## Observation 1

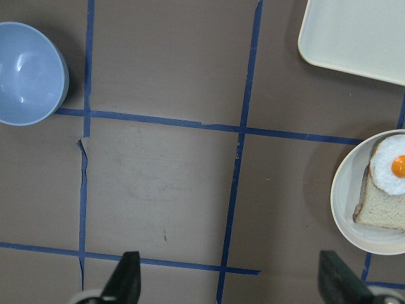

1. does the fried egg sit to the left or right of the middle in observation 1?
right
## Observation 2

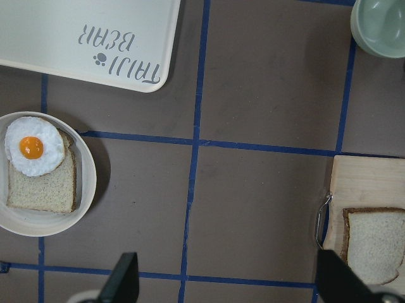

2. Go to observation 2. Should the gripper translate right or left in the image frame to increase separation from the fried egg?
right
